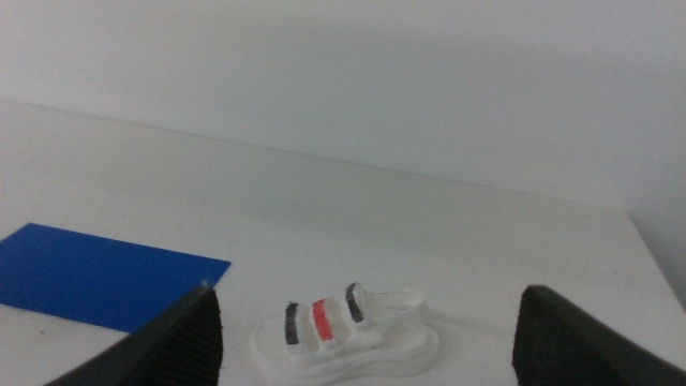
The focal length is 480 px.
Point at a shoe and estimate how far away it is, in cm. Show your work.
Pixel: (343, 335)
Edge pixels: (250, 344), (426, 324)
Span in pixels = sqrt((426 - 250)**2 + (344 - 324)**2) = 177 px
Physical span ~ 12.4 cm
Distance = focal length * physical span / span in pixels = 480 * 12.4 / 177 = 33.6 cm
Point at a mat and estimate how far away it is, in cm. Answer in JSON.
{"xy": [102, 276], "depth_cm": 39.6}
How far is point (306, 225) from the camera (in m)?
0.50
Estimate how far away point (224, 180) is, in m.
0.58
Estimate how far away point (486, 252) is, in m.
0.49
